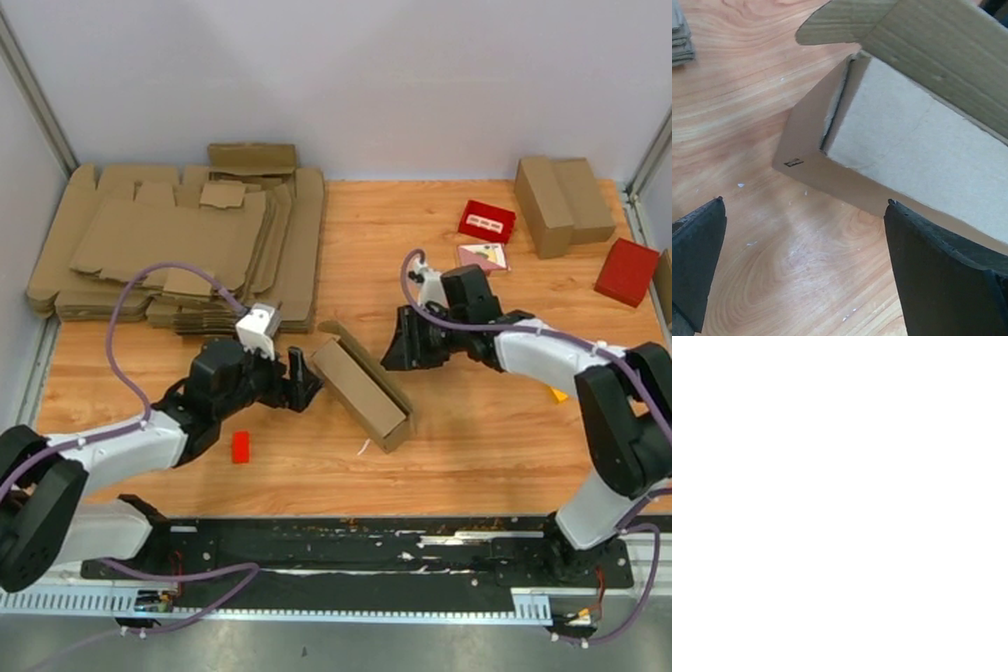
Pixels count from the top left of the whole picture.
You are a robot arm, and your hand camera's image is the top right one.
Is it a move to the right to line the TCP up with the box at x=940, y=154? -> Yep
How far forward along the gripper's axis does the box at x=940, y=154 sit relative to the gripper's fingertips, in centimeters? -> Approx. 1.9 cm.
